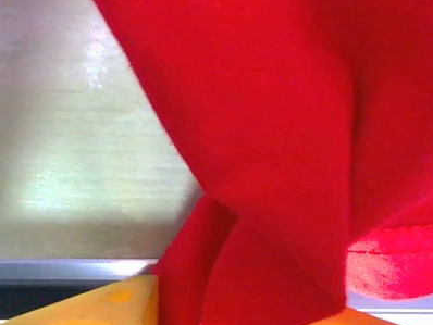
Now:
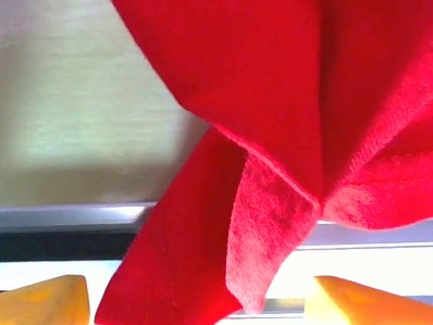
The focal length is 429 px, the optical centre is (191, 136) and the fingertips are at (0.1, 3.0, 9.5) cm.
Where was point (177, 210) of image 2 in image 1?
[176, 269]
